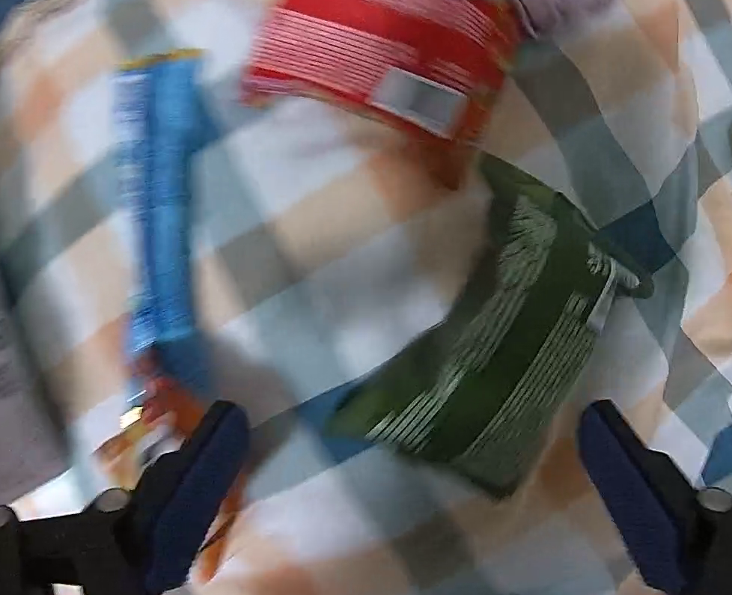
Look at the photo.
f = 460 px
Prompt: Are the camera and the orange packet near (145, 426) less than 300 millimetres apart? True or false?
Response: True

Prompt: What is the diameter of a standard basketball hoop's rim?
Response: A standard basketball rim is 18 inches across on the inside, or about 46 centimetres.

Prompt: Depth estimate for the green packet near (498, 321), please. Roughly is fine.
Response: That's 135 millimetres.

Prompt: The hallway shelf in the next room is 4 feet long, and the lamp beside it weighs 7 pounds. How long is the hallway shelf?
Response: The hallway shelf is 4 feet long.

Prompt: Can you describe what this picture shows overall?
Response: Several shiny packets in different colours lie on a checked cloth. Two dark gripper fingers reach in from the bottom corners, and the picture is a bit blurry.

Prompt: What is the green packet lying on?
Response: A checked cloth

Prompt: Could you tell me how far apart point (218, 243) and the green packet near (498, 321) really are? Roughly is fine.
Response: 113 millimetres or so.

Prompt: Tell me how far into the scene the red packet near (385, 55) sits, measured from the camera. Roughly is fine.
Response: Approximately 147 millimetres.

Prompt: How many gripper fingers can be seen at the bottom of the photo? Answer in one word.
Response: Two

